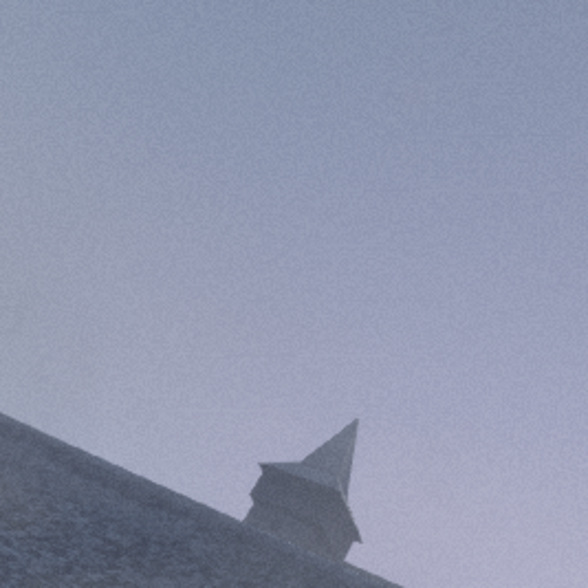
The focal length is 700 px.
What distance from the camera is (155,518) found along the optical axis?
19.0 metres

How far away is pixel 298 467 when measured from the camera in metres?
33.9

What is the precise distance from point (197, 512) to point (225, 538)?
164 cm

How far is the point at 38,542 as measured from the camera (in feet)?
52.4

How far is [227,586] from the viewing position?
1569 cm

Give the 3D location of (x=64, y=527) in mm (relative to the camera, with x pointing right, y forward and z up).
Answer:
(-5893, 17183, -5942)

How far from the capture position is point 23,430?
80.2 feet

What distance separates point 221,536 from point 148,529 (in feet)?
6.39

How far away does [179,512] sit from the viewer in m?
19.8

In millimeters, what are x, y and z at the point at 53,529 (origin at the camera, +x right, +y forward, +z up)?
(-6088, 16921, -5919)

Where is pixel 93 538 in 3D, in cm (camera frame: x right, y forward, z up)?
(-505, 1687, -607)

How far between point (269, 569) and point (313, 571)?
1125 mm

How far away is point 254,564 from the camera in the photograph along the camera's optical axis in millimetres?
17179

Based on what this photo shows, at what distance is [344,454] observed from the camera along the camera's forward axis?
34.8m

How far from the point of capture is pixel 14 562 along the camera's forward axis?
1481cm
